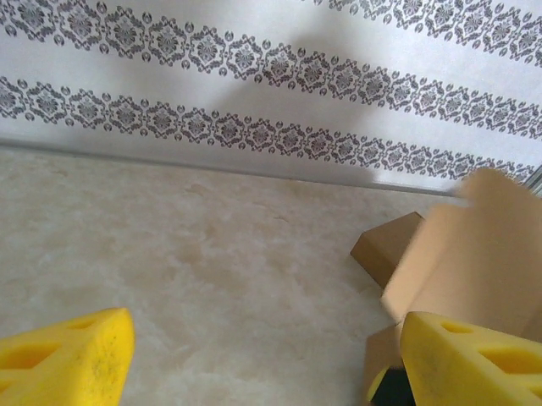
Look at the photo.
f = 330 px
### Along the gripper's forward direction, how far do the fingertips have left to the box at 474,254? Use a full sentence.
The box at 474,254 lies ahead of the gripper tips, along the gripper axis, by 228 mm.

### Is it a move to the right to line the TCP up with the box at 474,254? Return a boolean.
True

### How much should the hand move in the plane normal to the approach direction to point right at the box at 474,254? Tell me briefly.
Shift 222 mm to the right and 131 mm down.

